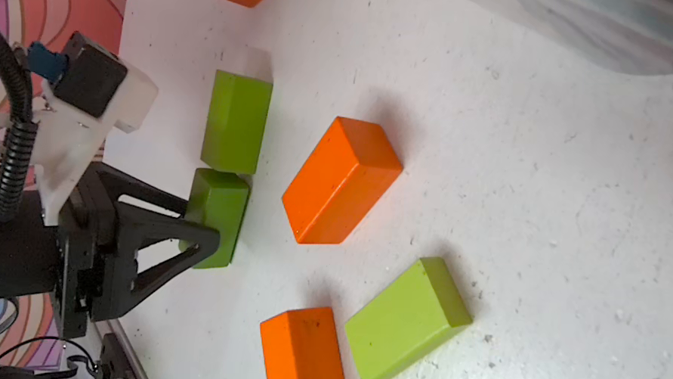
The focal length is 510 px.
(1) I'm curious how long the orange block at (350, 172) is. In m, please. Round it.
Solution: Around 0.07 metres.
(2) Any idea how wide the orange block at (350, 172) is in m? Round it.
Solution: Around 0.04 metres.
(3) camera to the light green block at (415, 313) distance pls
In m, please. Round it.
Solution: Around 0.21 metres.
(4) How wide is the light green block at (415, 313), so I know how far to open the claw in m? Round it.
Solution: Around 0.03 metres.
